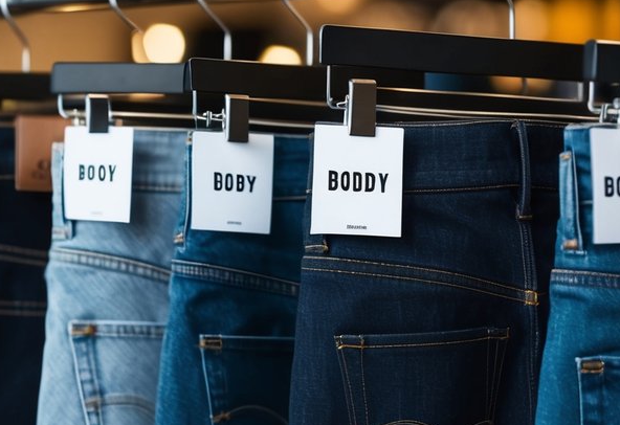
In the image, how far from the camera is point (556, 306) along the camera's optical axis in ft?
3.46

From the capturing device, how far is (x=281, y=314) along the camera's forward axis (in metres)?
1.32

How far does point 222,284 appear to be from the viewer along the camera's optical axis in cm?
127

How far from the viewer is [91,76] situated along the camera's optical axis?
135 centimetres

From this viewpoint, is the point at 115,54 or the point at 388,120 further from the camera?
the point at 115,54

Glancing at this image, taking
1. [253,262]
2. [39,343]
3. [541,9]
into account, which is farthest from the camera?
[541,9]

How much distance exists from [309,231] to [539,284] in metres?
0.22

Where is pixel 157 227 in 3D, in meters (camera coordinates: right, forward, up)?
(-0.16, 1.37, -0.02)

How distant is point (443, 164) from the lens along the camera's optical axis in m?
1.13

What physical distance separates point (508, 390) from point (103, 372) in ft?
1.43

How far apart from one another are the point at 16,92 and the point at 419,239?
0.72 metres

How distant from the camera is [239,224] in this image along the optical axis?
126 cm

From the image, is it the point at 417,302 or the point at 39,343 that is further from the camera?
the point at 39,343

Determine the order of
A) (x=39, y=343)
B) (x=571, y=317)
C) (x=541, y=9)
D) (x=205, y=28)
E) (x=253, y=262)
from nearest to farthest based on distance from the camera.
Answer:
1. (x=571, y=317)
2. (x=253, y=262)
3. (x=39, y=343)
4. (x=541, y=9)
5. (x=205, y=28)

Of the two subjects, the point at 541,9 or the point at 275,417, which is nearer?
the point at 275,417

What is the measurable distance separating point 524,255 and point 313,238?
0.63 feet

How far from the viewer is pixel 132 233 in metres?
1.36

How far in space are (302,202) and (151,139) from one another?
0.18 meters

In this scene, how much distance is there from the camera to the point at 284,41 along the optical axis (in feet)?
19.8

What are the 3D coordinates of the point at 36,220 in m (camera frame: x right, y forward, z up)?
(-0.33, 1.53, -0.01)

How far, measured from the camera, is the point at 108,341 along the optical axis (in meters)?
1.34

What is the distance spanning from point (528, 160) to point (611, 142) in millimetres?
117

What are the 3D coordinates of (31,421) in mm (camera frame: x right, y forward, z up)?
(-332, 1521, -250)
